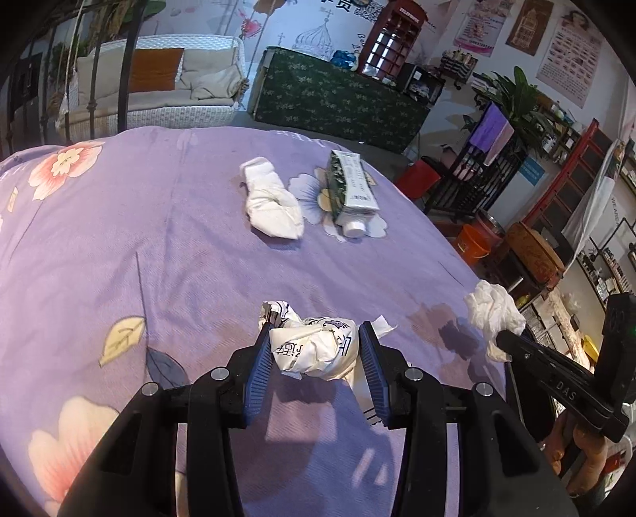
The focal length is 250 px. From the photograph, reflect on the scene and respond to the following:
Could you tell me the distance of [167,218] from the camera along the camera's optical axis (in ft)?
0.715

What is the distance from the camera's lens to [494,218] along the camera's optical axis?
1925 mm

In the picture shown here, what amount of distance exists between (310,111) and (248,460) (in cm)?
239.7

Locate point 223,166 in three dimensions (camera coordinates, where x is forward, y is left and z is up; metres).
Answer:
(0.297, 0.133, 0.138)

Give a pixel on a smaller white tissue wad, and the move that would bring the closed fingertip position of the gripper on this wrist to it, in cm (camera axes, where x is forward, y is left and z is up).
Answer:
(272, 204), offset (13.4, 5.2, 10.5)

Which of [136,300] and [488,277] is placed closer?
[136,300]

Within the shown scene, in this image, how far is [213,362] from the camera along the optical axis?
15.2 centimetres

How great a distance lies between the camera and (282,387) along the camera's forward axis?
0.500 feet

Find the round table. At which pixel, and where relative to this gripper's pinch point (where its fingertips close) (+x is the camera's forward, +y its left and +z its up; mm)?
(119, 238), offset (50, 197, 64)

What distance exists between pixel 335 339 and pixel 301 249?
0.169 metres

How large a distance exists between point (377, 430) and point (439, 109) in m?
3.191

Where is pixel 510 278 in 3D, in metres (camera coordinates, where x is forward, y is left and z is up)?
(1.613, -1.625, -0.089)

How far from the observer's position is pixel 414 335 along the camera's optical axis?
22.4cm

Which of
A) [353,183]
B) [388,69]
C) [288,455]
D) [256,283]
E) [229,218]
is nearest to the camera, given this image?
[288,455]

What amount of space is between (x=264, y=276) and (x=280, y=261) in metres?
0.026

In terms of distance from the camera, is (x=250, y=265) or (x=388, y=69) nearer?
(x=250, y=265)

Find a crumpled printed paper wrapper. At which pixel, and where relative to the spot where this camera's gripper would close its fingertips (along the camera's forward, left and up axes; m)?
[314,350], offset (-0.029, 0.002, -0.001)

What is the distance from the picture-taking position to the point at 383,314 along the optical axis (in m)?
0.236

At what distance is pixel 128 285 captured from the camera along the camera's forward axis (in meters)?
0.160

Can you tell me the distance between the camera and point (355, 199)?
289 millimetres
